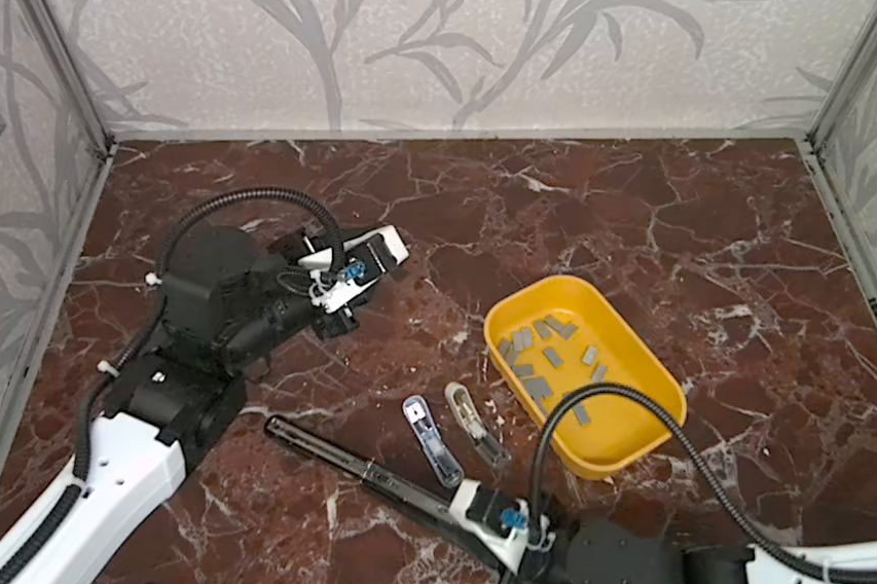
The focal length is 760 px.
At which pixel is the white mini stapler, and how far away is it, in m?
(472, 420), 0.907 m
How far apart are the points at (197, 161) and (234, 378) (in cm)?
69.9
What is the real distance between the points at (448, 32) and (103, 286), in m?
0.62
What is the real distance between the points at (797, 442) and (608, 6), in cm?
63.3
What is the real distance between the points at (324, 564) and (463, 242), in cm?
46.9
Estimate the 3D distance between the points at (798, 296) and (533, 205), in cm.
38.9
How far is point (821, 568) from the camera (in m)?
0.53
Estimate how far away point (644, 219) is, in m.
1.14
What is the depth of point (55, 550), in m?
0.45
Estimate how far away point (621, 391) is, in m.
0.60
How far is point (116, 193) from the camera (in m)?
1.17
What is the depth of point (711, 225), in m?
1.13
